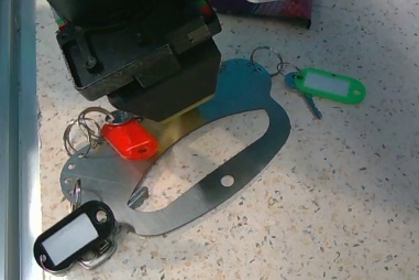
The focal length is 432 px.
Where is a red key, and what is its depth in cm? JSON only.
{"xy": [129, 141], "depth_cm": 25.0}
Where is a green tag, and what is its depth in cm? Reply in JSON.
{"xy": [326, 86], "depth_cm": 28.5}
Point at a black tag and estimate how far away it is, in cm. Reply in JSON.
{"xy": [75, 235], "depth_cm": 22.3}
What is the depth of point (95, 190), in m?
0.250
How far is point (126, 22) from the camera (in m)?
0.181
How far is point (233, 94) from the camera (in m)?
0.291
